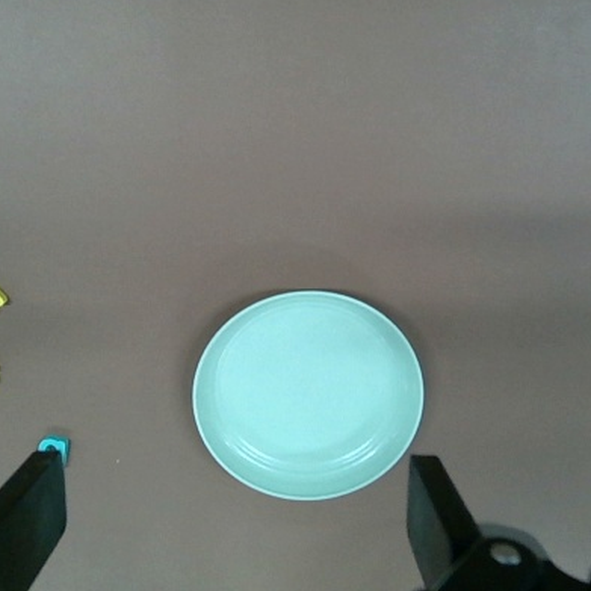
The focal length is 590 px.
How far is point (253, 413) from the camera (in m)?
0.53
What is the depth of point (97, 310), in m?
0.51
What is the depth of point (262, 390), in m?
0.52
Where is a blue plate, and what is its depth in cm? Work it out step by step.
Location: (309, 387)
Opposite edges: (194, 395), (422, 395)
Size in the image = 422 - 194 = 228 px
True size ≈ 19.6 cm
Distance from the camera = focal length · true size / size in the image = 590 · 19.6 / 228 = 50.7 cm
